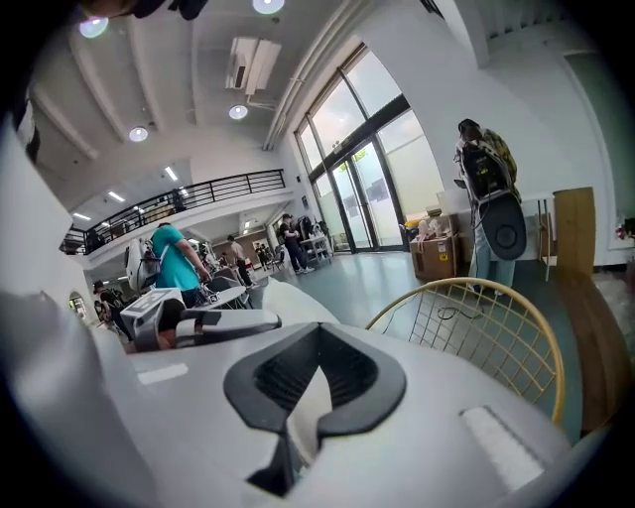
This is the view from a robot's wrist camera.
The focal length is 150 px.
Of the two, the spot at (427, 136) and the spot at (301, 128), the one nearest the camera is the spot at (427, 136).
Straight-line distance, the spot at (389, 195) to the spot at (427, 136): 1.27 metres.
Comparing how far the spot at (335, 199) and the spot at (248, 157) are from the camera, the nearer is the spot at (335, 199).
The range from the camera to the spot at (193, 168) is 3.80 metres.
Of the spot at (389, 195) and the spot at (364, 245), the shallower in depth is the spot at (389, 195).
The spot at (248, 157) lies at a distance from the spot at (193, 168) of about 1.98 metres.
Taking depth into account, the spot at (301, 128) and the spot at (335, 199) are 2.89 metres apart.
